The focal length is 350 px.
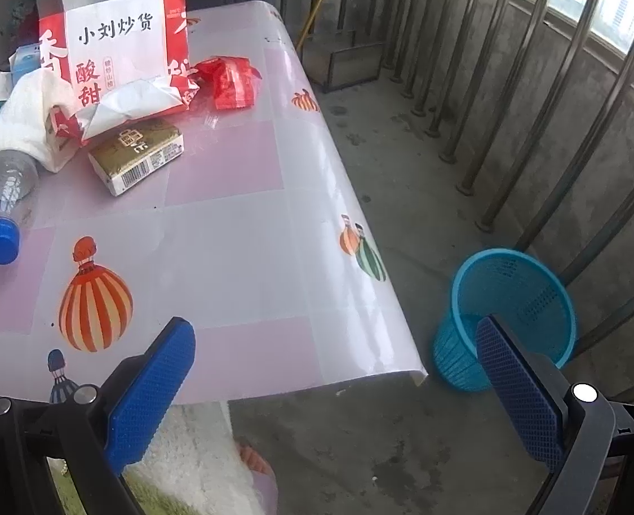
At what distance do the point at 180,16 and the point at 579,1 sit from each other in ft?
2.586

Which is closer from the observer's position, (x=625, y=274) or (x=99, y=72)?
(x=99, y=72)

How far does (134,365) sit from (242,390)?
0.104 m

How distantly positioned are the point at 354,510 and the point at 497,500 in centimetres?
34.2

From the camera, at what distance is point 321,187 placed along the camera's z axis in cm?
26.8

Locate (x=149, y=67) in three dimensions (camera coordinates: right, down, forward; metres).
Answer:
(-0.186, -0.200, 0.302)

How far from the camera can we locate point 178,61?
32.2cm

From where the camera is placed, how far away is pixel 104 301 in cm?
20.1

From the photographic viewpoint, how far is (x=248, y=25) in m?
0.492

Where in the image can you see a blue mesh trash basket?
[508, 306]

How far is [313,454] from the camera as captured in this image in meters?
0.664

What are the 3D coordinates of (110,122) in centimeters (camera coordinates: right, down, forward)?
(-17.2, -10.6, 23.2)

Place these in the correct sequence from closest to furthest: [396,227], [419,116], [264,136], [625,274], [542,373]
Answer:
[542,373], [264,136], [625,274], [396,227], [419,116]

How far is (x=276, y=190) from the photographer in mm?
261

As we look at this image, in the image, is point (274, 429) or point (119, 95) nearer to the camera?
point (119, 95)

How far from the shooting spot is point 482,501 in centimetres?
58.6

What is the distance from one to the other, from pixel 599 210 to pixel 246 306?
2.685ft

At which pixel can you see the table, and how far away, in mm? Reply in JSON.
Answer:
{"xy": [244, 239], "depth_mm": 234}

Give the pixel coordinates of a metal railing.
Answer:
[607,105]

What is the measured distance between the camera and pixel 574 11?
449 millimetres
